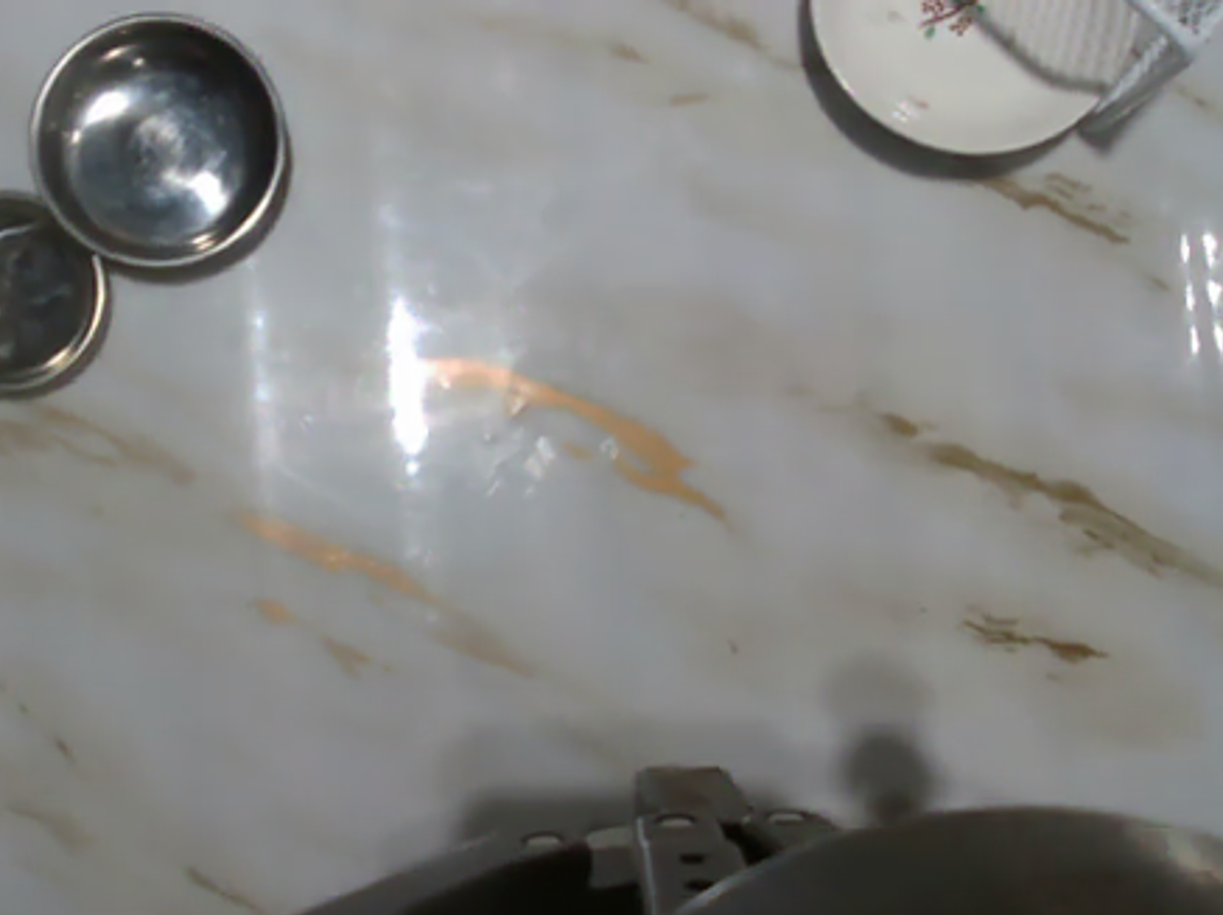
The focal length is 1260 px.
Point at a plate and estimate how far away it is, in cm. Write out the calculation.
Pixel: (983, 74)
Edge pixels: (835, 76), (1118, 76)
Size in the image = 1118 - 835 = 283 px
Real size: about 9.1 cm
Distance = focal length * real size / size in the image = 1260 * 9.1 / 283 = 40.5 cm
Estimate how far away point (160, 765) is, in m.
0.393
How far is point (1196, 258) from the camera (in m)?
0.410
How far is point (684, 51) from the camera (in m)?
0.409
